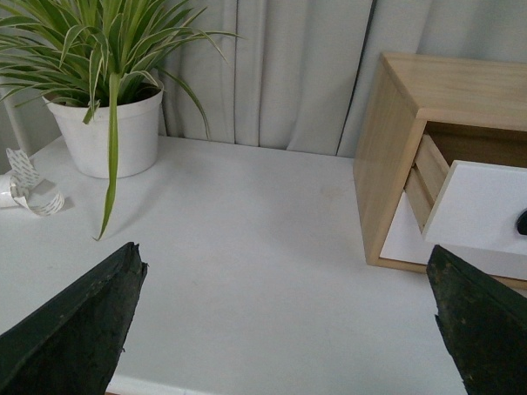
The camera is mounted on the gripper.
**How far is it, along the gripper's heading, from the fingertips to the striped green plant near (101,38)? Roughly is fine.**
approximately 32 cm

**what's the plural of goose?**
geese

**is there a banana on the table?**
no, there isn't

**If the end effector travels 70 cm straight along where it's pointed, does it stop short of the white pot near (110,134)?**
no

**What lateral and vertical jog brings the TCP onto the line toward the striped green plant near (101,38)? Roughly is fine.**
17 cm to the left; 2 cm up

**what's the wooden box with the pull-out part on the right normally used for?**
it's used for storing small things in its drawers.

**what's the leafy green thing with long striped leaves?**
a potted plant

